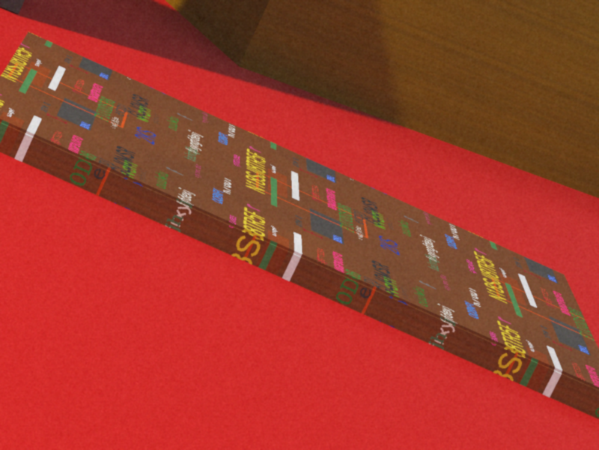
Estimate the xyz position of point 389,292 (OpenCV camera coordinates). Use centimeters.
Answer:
(3.1, 2.3, 80.3)

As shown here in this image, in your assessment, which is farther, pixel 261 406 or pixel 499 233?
pixel 499 233

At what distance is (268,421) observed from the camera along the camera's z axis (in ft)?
2.116

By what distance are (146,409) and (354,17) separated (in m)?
0.578

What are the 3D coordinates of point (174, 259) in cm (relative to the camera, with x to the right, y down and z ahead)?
(-4.0, 1.1, 75.9)

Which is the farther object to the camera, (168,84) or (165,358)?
(168,84)

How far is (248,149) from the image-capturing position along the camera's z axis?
92.0 cm

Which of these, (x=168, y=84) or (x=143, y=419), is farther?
(x=168, y=84)

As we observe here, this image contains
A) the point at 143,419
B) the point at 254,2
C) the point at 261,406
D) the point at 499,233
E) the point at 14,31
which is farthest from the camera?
the point at 254,2

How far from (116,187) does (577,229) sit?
40.5 cm

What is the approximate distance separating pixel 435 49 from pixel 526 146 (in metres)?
0.082

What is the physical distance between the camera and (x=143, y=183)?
79.2cm

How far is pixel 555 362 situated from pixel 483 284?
0.073 meters

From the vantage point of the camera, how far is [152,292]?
2.336 feet

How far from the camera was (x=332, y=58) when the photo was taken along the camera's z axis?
3.829ft

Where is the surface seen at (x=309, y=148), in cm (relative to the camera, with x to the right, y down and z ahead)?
(0.4, -3.4, 103.5)

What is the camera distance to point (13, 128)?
786 mm

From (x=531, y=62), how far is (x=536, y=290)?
1.050 feet

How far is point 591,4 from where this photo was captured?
121.5 cm

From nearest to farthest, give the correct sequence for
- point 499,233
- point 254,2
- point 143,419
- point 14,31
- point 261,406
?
point 143,419 → point 261,406 → point 14,31 → point 499,233 → point 254,2

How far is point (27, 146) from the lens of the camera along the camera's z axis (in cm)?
78.7

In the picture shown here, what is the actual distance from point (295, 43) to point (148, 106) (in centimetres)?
25.3

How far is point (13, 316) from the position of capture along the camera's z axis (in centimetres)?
63.2
